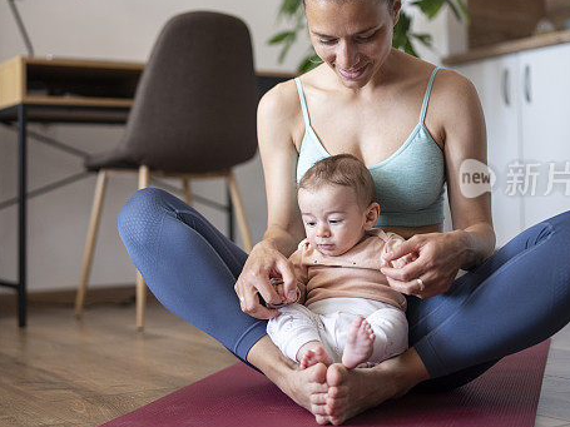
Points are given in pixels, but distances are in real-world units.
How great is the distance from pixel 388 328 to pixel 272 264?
0.20 m

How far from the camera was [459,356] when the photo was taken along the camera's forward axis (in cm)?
152

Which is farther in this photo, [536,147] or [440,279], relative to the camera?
[536,147]

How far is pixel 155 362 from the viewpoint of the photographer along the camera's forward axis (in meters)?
2.21

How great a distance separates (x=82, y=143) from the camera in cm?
381

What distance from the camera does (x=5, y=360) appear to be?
232 centimetres

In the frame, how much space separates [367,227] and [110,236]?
2.50 m

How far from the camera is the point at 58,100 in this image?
3086 millimetres

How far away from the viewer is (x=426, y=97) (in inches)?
64.9

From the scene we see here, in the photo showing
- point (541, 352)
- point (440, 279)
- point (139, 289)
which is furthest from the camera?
point (139, 289)

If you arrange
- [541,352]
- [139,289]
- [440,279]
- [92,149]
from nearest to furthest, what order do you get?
1. [440,279]
2. [541,352]
3. [139,289]
4. [92,149]

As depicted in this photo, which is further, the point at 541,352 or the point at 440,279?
the point at 541,352

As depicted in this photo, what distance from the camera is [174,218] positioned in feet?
5.19

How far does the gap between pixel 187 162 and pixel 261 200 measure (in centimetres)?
128

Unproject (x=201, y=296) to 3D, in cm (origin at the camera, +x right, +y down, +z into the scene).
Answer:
(-14, 13, 155)

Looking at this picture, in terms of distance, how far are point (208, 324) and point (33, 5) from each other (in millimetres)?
2553

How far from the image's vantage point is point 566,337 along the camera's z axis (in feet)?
8.29

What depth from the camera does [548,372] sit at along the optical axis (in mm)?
1971

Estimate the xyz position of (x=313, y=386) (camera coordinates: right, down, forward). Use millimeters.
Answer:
(42, 253, 1405)

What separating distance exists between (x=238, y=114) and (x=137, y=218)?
156cm

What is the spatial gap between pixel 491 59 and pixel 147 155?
5.89 feet

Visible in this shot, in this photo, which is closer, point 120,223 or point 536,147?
point 120,223

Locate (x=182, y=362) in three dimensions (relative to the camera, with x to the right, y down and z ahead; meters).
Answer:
(-0.24, 0.34, 2.20)
